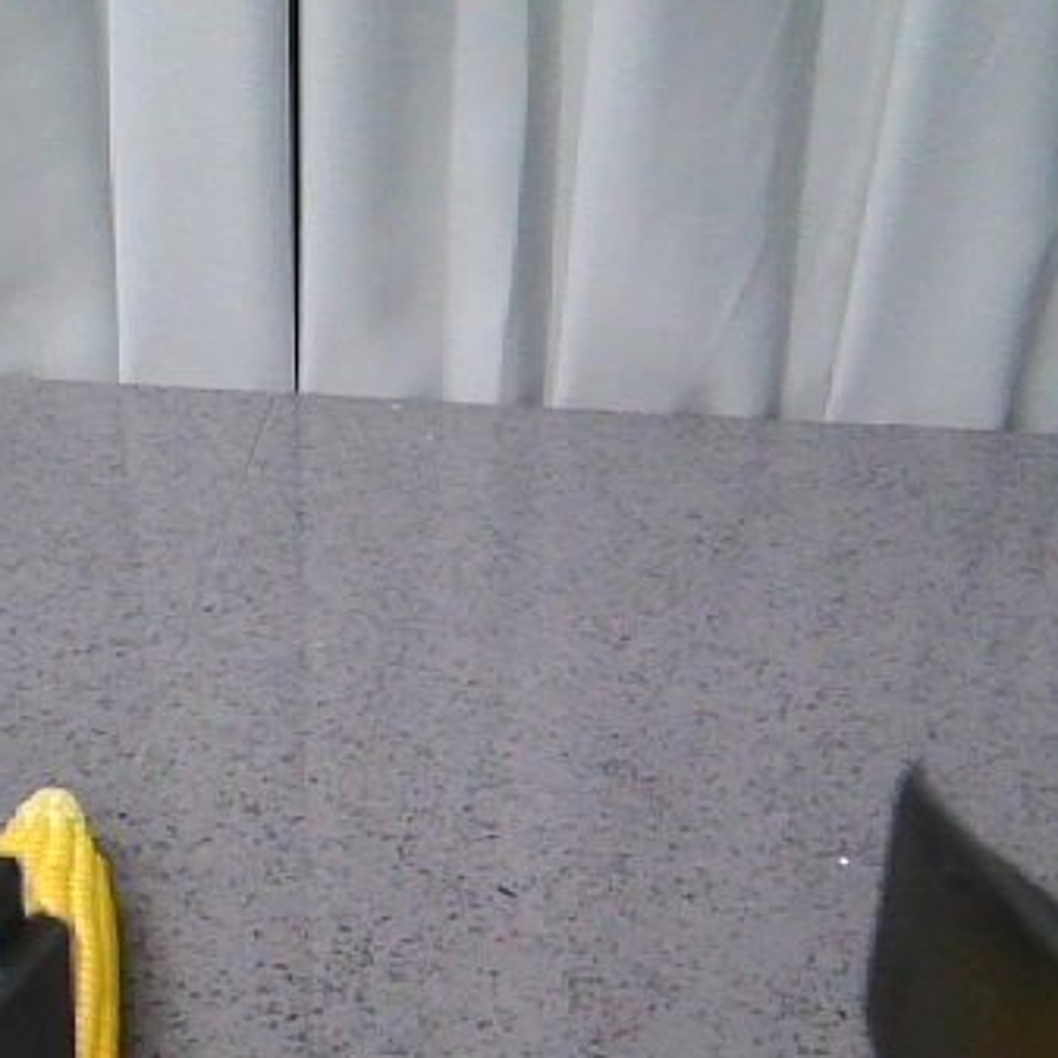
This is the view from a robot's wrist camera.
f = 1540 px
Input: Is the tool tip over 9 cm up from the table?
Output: Yes.
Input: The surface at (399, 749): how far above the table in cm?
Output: It's 0.0 cm up.
